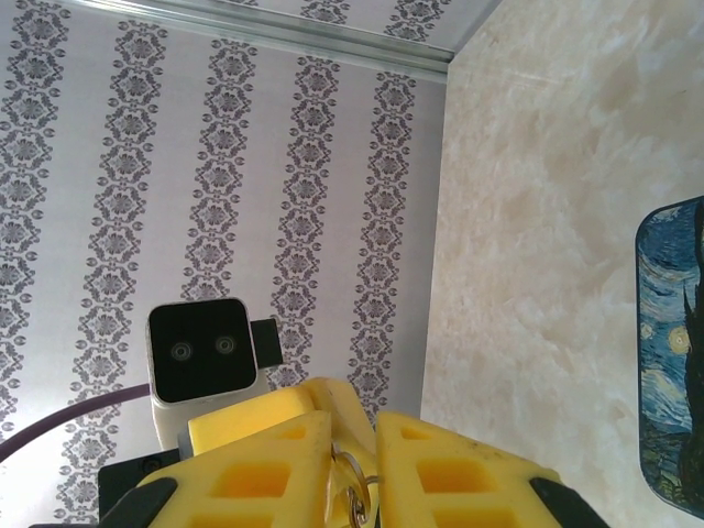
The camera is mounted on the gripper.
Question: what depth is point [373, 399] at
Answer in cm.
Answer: 70 cm

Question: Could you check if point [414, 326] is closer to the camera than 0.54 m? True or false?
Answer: false

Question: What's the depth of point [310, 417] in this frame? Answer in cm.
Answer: 9 cm

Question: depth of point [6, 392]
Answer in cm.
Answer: 60 cm

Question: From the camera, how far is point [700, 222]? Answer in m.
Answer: 0.18 m

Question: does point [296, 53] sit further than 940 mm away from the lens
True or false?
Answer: false

